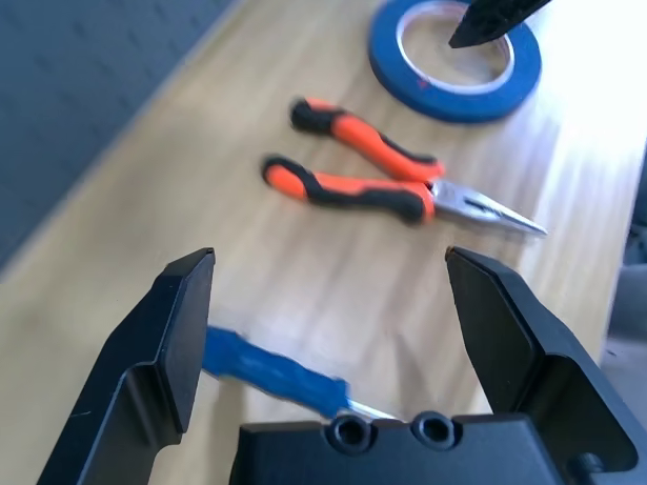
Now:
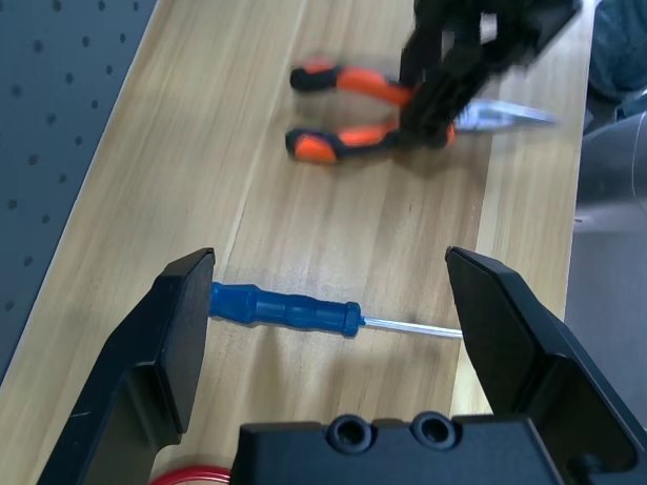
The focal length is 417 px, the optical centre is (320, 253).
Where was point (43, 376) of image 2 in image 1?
out of view
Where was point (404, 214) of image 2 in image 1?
[419, 293]
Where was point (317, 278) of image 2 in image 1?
[307, 341]
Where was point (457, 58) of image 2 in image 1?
moved
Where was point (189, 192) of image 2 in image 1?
[194, 213]
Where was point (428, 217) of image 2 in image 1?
[445, 303]
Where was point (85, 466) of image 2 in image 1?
on the gripper
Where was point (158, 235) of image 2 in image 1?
[146, 250]
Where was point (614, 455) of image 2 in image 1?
on the gripper
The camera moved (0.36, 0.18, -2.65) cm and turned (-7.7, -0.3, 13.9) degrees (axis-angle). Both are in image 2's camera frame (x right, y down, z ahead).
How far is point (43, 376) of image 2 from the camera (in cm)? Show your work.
Same point in image 1: out of view, so can't triangulate
Depth by eye ≈ 23.5 cm
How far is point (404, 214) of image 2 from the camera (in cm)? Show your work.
Same point in image 1: (419, 293)
Lens distortion: small
Without the rotation = (419, 293) rotated by (7.7, 0.3, -13.9) degrees = (421, 212)
Parallax in x = 421 - 404 = 17 px
Pixels from centre = 421 - 320 = 101 px
Depth = (focal length × move right - pixels from centre × move ahead) / parallax = (417 × 0.36 - 101 × (-2.65)) / 17 = (150.12 - (-267.65)) / 17 = 417.77 / 17 = 24.6 cm
